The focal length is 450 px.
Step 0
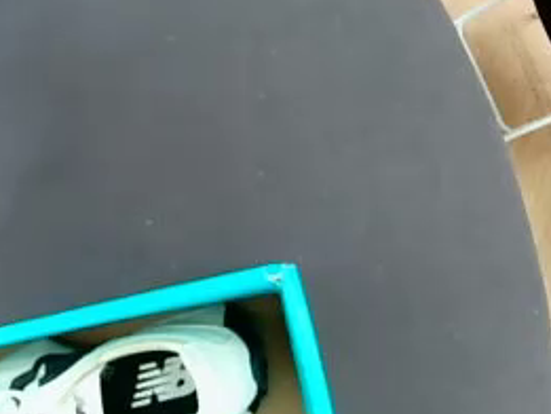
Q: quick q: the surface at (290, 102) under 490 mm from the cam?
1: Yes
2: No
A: 1
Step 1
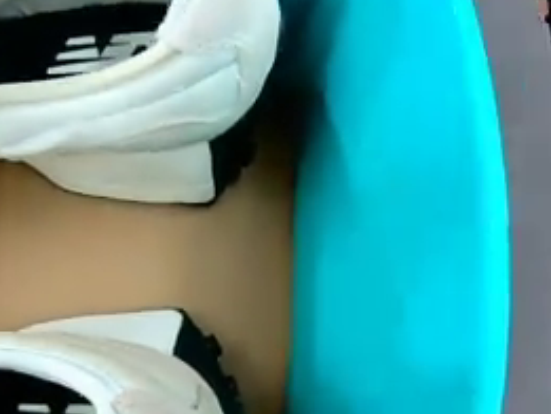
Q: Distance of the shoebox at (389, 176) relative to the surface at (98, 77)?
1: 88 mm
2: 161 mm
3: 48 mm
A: 1
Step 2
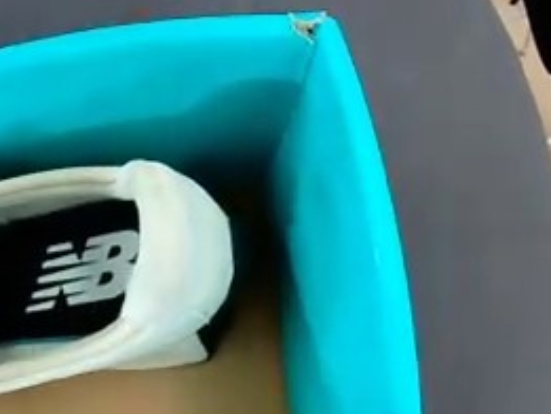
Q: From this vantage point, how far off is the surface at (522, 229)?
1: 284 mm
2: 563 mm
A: 1
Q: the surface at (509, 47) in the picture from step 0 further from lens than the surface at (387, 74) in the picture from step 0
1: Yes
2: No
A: 1
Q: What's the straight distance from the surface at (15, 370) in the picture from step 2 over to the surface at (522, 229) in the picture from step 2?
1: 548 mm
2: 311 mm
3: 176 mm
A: 2
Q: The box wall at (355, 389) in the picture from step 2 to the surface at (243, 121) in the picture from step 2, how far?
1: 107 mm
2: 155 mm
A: 1
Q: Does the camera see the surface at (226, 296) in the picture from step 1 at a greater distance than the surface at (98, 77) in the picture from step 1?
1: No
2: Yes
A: 2
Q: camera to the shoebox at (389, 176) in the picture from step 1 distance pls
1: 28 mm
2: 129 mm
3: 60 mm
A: 2
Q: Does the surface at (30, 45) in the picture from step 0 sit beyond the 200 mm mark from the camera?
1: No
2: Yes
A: 2
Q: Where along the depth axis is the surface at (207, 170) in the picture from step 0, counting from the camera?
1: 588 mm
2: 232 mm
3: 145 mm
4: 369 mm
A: 4
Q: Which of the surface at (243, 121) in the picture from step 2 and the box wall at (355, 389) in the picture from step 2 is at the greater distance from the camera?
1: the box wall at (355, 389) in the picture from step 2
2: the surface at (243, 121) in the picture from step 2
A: 2
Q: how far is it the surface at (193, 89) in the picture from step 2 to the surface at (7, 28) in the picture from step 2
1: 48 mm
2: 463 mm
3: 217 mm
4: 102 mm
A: 3
